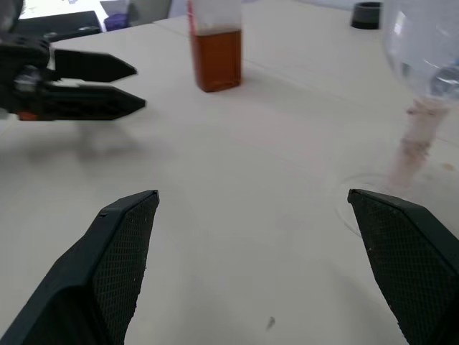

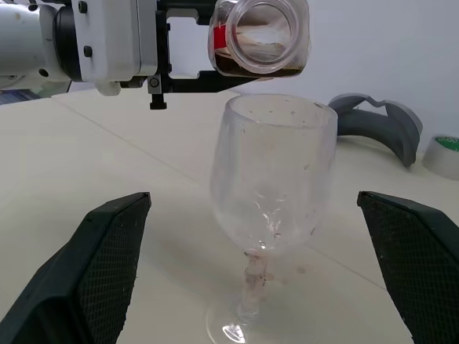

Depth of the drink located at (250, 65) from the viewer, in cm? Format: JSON {"answer_cm": 15.6}
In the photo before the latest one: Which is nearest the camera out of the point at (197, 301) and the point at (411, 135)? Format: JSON {"answer": "point at (197, 301)"}
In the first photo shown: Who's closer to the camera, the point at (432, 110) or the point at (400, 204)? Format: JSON {"answer": "point at (400, 204)"}
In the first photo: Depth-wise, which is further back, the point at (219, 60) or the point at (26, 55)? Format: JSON {"answer": "point at (219, 60)"}
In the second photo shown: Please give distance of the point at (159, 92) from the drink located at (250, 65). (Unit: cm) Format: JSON {"answer_cm": 6.6}
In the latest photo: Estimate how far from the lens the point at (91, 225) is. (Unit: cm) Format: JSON {"answer_cm": 7.1}
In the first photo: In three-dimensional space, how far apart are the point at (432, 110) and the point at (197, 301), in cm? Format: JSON {"answer_cm": 15.7}
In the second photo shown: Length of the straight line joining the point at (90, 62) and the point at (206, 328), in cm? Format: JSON {"answer_cm": 20.0}
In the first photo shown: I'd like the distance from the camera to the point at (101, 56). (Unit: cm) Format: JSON {"answer_cm": 26.4}
